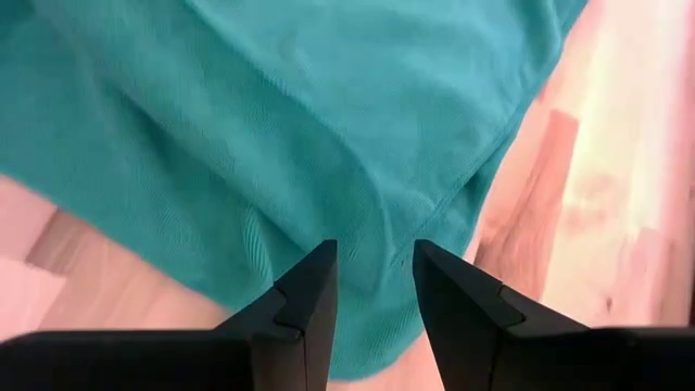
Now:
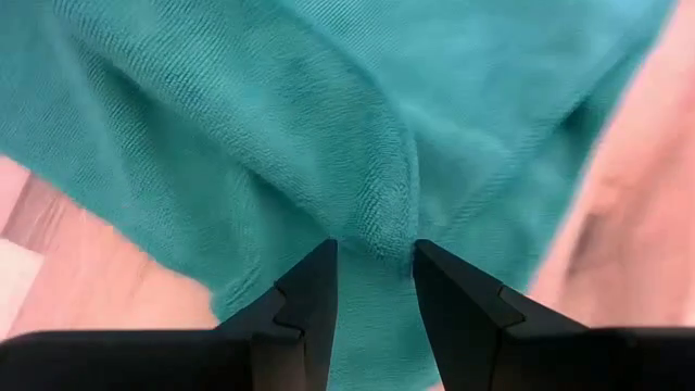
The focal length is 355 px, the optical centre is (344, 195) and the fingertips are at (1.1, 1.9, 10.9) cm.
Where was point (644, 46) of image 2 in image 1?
[509, 137]
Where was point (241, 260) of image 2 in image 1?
[249, 279]
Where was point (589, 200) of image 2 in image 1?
[480, 234]
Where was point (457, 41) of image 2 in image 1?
[396, 128]
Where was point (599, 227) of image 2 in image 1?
[486, 252]
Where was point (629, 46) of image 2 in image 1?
[499, 137]
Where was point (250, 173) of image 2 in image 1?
[257, 211]
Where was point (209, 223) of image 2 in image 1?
[220, 246]
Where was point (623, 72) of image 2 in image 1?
[499, 154]
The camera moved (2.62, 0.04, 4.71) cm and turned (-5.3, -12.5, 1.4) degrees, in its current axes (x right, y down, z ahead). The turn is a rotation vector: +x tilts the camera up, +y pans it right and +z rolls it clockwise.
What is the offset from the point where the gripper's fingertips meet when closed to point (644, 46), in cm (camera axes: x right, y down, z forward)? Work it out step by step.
In image 1: (509, 137)
Lens distortion: small
With the camera's turn undone = (509, 137) rotated by (5.3, 12.5, -1.4) degrees = (619, 86)
Disparity in y = 86 − 46 = 40 px
Pixels from centre = 86 − 195 = -109 px
Depth = (focal length × move down − pixels from centre × move ahead) / disparity = (355 × 0.04 − (-109) × 4.71) / 40 = (14.2 − (-513.39)) / 40 = 527.59 / 40 = 13.2 cm
Right of the camera ≈ 11.3 cm
Down from the camera ≈ -5.6 cm
Offset = (right, down, depth) − fingertips = (11.3, -5.6, 13.2) − (1.1, 1.9, 10.9) = (10.2, -7.5, 2.3) cm
Is that point where the fingertips would close? no
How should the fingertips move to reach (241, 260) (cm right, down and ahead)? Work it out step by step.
In image 1: (249, 279)
Lens distortion: small
With the camera's turn undone = (249, 279) rotated by (5.3, 12.5, -1.4) degrees = (331, 244)
Disparity in x = 331 − 241 = 90 px
Pixels from centre = 331 − 344 = -13 px
Depth = (focal length × move right − pixels from centre × move ahead) / disparity = (355 × 2.62 − (-13) × 4.71) / 90 = (930.1 − (-61.23)) / 90 = 991.33 / 90 = 11.0 cm
Right of the camera = (x − centre x) × depth / focal length = (241 − 344) × 11.0 / 355 = -3.2 cm
Down from the camera = (y − centre y) × depth / focal length = (260 − 195) × 11.0 / 355 = 2.0 cm
Offset = (right, down, depth) − fingertips = (-3.2, 2.0, 11.0) − (1.1, 1.9, 10.9) = (-4.3, 0.1, 0.1) cm
Is that point where the fingertips would close? maybe
